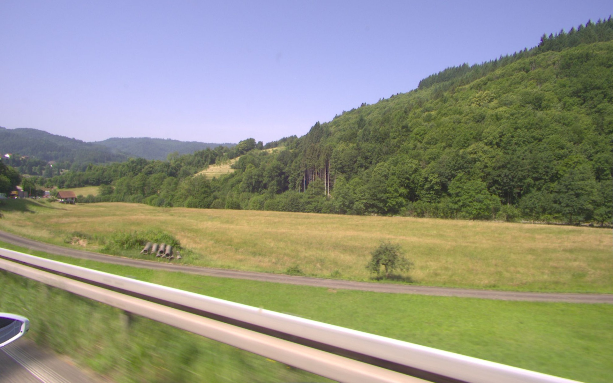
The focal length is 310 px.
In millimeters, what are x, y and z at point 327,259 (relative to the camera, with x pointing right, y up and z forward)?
(3193, -9241, 48771)

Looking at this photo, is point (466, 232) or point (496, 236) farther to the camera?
point (466, 232)

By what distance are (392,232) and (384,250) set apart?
41.1m

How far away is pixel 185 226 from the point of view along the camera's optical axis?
78.9m

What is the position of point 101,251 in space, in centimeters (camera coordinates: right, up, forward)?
(-2702, -677, 4117)

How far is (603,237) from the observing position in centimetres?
6583

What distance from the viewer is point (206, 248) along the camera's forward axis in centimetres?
5566

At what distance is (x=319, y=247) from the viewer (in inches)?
2160

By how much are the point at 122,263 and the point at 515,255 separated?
2126 inches

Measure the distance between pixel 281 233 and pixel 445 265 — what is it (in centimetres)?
3381

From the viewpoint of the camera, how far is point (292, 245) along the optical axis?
56781 millimetres

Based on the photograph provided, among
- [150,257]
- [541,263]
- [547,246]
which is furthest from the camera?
[547,246]

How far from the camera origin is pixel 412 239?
60.9m

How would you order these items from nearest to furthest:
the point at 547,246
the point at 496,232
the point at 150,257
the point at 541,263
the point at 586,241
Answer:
the point at 150,257, the point at 541,263, the point at 547,246, the point at 586,241, the point at 496,232

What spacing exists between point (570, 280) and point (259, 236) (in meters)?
48.8

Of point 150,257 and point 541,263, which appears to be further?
point 541,263

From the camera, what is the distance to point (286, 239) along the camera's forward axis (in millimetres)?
61124

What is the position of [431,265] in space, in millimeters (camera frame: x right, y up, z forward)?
(17560, -9234, 44058)

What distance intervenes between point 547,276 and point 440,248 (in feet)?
49.3

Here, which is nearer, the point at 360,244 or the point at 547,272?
the point at 547,272

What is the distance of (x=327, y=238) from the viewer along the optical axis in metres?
59.7

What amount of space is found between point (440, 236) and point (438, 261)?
25.4 m

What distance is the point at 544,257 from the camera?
4691 cm
